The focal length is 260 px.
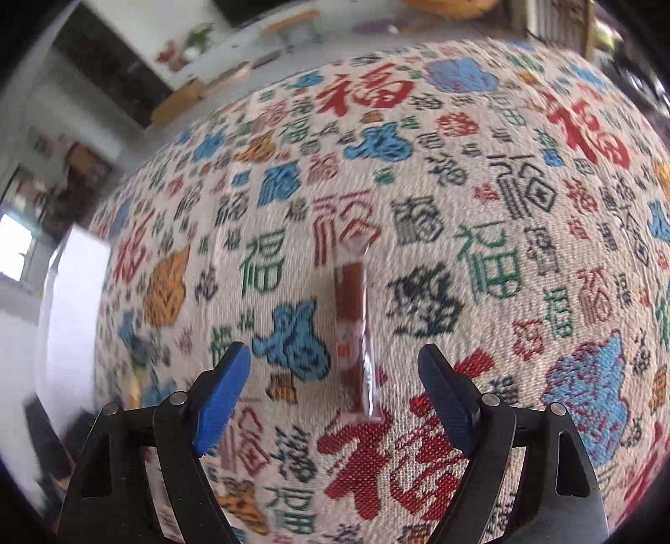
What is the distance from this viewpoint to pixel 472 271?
0.147 meters

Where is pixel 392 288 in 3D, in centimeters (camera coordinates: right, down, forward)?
(3.9, 0.7, 16.3)

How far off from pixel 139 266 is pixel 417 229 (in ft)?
1.145

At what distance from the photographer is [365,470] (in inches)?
5.08

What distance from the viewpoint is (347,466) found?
13.3cm

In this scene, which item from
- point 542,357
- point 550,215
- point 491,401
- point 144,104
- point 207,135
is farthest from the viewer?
point 144,104

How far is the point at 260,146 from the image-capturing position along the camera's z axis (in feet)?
0.881

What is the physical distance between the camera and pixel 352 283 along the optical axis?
0.158 m

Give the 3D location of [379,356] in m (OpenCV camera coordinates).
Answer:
(0.029, 0.049, 0.153)

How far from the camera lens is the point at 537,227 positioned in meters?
0.137

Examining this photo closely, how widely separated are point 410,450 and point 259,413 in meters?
0.107

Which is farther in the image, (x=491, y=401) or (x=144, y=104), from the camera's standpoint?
(x=144, y=104)

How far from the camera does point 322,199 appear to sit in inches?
8.12

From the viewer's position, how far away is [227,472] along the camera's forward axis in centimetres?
15.4

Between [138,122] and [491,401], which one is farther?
[138,122]

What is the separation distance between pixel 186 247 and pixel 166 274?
4.2 centimetres

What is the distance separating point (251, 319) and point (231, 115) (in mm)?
343

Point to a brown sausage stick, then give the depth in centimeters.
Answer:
(352, 318), 15.0 centimeters
